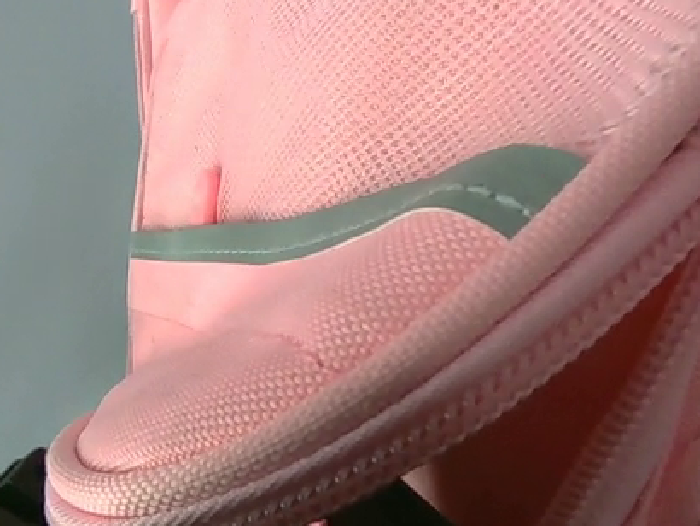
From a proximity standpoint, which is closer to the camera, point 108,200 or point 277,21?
point 277,21

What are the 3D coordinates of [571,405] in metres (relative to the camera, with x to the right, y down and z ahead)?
(0.030, 0.019, 0.089)

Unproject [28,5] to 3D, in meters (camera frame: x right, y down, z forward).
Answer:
(-0.261, -0.208, 0.550)

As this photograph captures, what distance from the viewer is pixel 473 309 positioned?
72 mm

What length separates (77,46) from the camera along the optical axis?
1.889 feet

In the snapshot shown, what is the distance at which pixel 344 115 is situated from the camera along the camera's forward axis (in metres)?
0.130

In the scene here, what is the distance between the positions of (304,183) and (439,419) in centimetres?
7.6

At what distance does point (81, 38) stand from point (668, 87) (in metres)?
0.589

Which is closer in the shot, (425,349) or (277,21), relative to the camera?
(425,349)

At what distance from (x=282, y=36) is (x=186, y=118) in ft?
0.207

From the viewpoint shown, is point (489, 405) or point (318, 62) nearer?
point (489, 405)

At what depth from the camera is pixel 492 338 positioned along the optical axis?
0.236 ft

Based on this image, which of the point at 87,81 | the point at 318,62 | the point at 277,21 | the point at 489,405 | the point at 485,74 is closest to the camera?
the point at 489,405

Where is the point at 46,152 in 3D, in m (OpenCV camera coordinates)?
(-0.264, -0.096, 0.584)

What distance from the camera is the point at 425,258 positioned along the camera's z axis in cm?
8.3

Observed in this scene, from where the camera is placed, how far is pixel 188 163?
0.202m

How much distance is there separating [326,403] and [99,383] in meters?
0.652

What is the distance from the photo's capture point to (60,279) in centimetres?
61.7

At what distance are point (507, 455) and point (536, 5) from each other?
64 mm

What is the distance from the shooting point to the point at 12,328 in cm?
60.6

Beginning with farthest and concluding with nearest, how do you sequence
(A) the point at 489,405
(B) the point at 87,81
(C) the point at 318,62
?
(B) the point at 87,81, (C) the point at 318,62, (A) the point at 489,405

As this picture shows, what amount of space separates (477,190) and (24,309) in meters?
0.610

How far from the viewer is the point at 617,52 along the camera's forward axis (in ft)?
0.284
